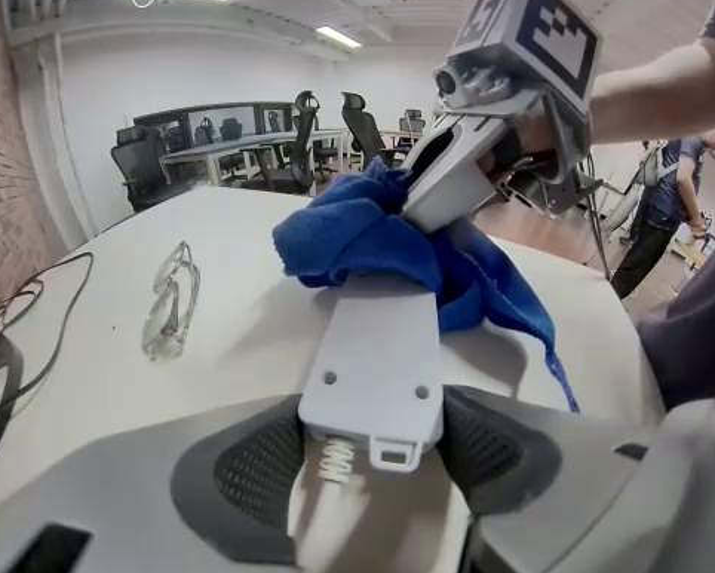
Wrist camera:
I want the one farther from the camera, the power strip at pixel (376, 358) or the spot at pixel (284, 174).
The spot at pixel (284, 174) is the farther one.
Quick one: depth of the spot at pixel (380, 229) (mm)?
That's 131 mm.
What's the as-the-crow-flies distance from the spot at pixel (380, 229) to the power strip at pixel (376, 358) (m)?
About 0.076 m, straight-line.
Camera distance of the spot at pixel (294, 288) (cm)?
The depth is 18.2 cm.
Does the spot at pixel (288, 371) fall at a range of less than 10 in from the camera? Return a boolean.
True
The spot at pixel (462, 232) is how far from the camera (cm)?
14.9 cm, roughly.
